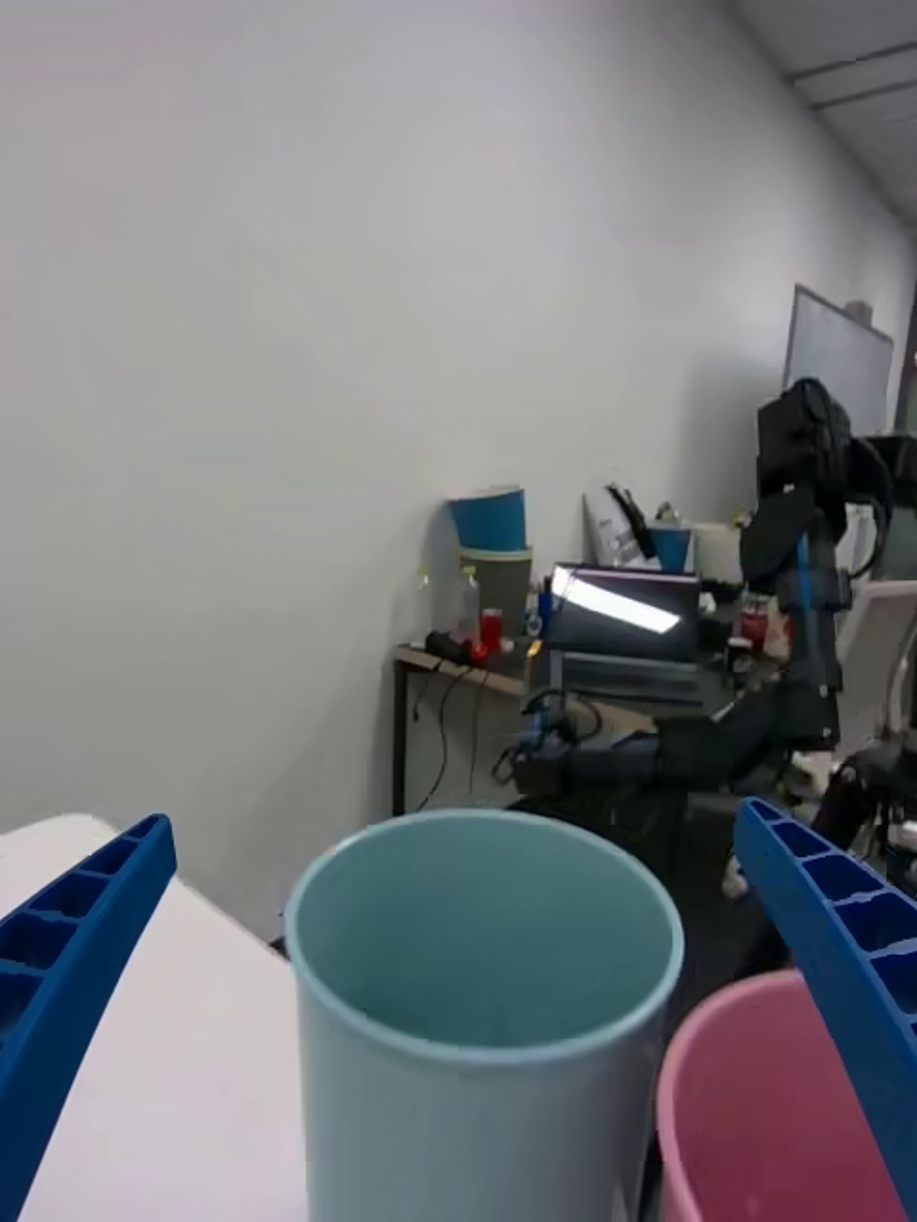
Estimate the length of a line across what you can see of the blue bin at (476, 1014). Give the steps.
Actual span ~ 13.5 cm
Opposite edges: (298, 1015), (663, 1015)
Apparent span = 663 - 298 = 365 px
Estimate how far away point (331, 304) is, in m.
1.59
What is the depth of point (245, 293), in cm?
143.6
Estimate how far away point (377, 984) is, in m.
0.38
